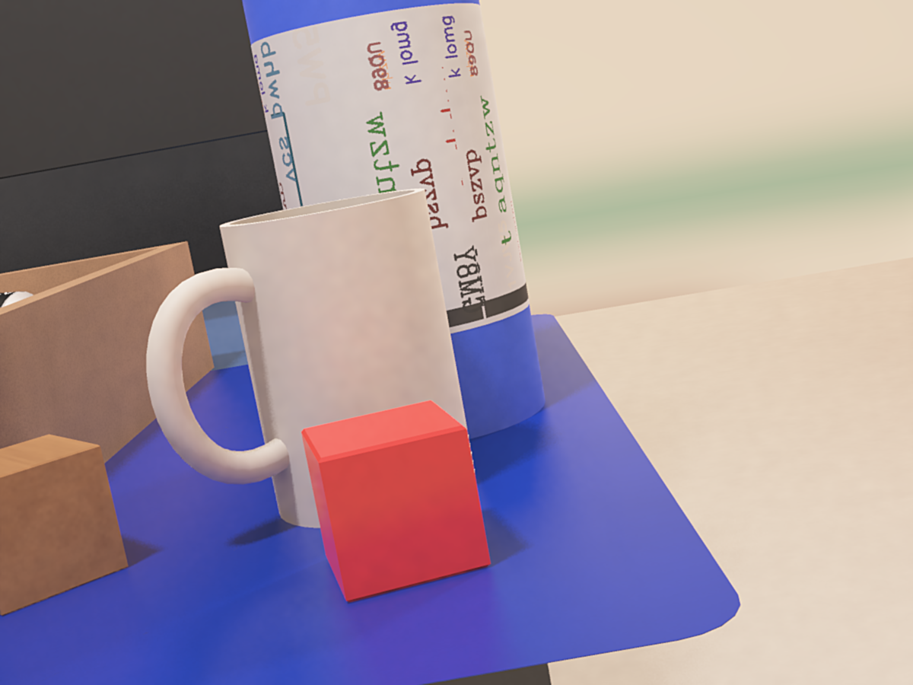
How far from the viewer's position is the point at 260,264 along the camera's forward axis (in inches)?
14.10

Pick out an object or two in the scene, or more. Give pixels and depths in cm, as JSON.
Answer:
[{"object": "mug", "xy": [313, 333], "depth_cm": 35.7}]

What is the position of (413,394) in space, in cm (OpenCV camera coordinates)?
(-1.3, 1.6, 36.6)

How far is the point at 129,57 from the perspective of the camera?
0.808m

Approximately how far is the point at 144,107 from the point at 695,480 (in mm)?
1941

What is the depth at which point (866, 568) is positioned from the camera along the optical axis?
1.970 meters

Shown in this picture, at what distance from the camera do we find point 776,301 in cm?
440.3

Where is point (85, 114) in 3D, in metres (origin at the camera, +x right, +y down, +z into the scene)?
(-0.250, -0.154, 0.815)

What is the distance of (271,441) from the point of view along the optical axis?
0.373 m

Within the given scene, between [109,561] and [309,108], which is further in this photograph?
[309,108]

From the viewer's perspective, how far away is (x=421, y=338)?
1.206ft

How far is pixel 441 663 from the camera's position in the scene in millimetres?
262

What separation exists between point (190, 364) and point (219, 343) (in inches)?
5.63

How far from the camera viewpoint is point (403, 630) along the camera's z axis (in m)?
0.283

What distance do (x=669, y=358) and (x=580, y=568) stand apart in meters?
3.532

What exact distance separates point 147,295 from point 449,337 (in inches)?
10.65

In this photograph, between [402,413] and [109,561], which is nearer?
[402,413]

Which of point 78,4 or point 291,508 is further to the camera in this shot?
point 78,4
